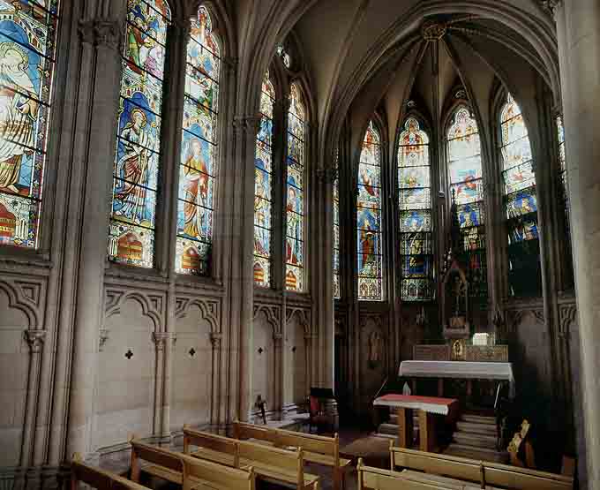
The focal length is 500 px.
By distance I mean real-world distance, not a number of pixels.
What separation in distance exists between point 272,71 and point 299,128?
202 cm

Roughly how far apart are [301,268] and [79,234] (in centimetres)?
810

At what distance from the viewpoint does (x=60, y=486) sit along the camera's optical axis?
7520 millimetres

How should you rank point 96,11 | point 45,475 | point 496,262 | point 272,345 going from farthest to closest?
point 496,262, point 272,345, point 96,11, point 45,475

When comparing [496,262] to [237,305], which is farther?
[496,262]

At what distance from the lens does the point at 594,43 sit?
5184 mm

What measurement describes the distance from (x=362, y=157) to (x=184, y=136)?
9634 mm

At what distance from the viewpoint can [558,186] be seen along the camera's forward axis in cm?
1580

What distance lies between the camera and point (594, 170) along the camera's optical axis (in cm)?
496

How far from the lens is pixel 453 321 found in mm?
16562

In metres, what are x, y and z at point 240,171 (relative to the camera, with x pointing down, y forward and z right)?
(-1.82, 12.38, -1.48)

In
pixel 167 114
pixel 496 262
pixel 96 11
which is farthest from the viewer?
pixel 496 262

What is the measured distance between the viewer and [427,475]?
671cm

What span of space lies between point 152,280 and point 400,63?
40.4ft

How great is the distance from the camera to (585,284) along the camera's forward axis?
201 inches

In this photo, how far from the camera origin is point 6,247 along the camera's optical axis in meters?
7.76

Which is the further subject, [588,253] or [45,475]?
[45,475]

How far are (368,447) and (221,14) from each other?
449 inches

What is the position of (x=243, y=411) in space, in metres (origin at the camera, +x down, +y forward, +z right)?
(3.86, 11.55, -1.30)

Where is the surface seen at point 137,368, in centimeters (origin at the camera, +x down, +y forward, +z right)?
(240, 966, -316)

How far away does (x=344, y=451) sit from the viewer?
1158 centimetres

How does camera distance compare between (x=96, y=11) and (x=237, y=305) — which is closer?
(x=96, y=11)

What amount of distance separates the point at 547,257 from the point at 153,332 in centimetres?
1194
